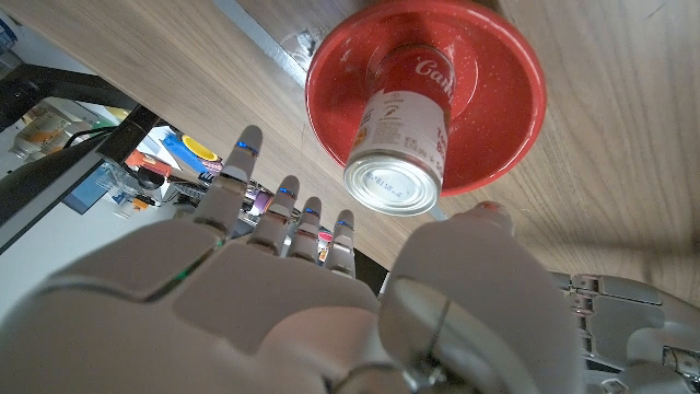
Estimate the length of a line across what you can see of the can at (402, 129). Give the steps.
True size ≈ 5.5 cm
Opposite edges: (360, 124), (448, 135)
Size in pixels = √((448 - 360)² + (135 - 124)²) = 89 px
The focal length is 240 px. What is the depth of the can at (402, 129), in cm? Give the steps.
Distance = focal length × true size / size in pixels = 240 × 5.5 / 89 = 14.8 cm
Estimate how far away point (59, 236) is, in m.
1.44
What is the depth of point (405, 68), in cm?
16.1
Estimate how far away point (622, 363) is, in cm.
24.4
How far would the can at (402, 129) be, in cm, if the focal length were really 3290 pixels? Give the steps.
Distance = focal length × true size / size in pixels = 3290 × 5.5 / 89 = 203.3 cm
